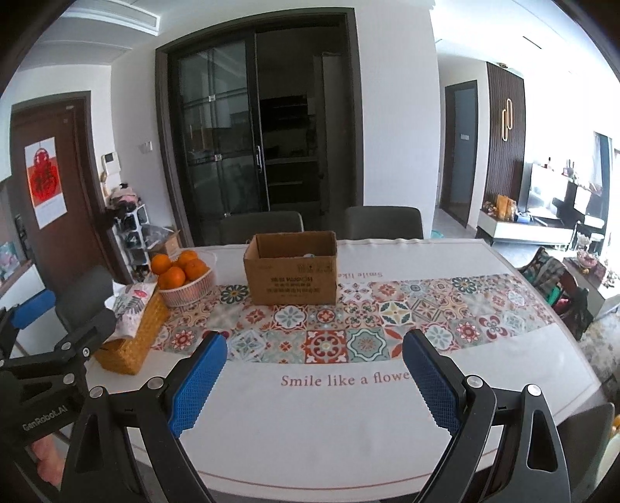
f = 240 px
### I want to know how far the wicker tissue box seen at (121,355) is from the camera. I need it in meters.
0.387 meters

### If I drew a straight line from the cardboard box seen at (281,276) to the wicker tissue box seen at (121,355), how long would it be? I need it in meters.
0.452 meters

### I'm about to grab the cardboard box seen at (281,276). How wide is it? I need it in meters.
0.228 meters

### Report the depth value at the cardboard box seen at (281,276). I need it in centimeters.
59.5 centimeters

